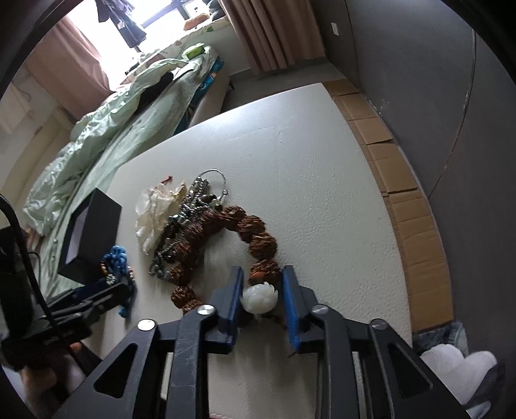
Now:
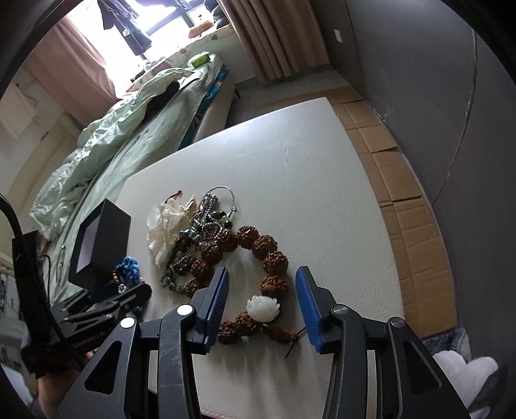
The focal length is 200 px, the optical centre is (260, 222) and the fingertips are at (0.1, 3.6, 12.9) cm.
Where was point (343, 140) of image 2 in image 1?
[339, 124]
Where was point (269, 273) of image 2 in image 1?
[256, 258]
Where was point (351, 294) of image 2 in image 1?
[349, 282]
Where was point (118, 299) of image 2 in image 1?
[107, 291]
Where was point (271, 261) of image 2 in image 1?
[257, 245]
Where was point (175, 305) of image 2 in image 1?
[164, 294]
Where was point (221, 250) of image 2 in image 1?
[206, 233]
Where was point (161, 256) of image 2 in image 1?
[149, 243]
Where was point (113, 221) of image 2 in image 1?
[102, 210]
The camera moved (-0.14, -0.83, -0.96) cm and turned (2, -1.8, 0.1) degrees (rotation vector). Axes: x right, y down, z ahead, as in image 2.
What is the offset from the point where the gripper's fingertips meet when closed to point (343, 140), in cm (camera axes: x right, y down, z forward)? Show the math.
In image 1: (339, 124)
Lens distortion: too large to triangulate
Depth ≈ 18.1 cm
Right of the camera ≈ 8.6 cm
Down from the camera ≈ -8.5 cm
Offset = (right, down, depth) - fingertips = (8.6, -8.5, 18.1) - (0.1, 3.6, 12.9) = (8.5, -12.1, 5.2) cm
Would the fingertips close on that exact spot? no
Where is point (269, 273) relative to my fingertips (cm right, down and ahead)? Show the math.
In image 1: (256, 258)
Lens distortion: small
Corrected for the turn = (256, 258) rotated by (-2, 1.8, -0.1) degrees = (262, 265)
Disparity in y = 265 - 273 = -8 px, too small to triangulate
Depth ≈ 13.8 cm
Right of the camera = (x - centre x) · depth / focal length = (269 - 260) · 13.8 / 200 = 0.6 cm
Down from the camera = (y - centre y) · depth / focal length = (273 - 222) · 13.8 / 200 = 3.5 cm
Offset = (right, down, depth) - fingertips = (0.6, 3.5, 13.8) - (0.1, 3.6, 12.9) = (0.5, -0.1, 0.9) cm
Would the fingertips close on that exact spot? maybe
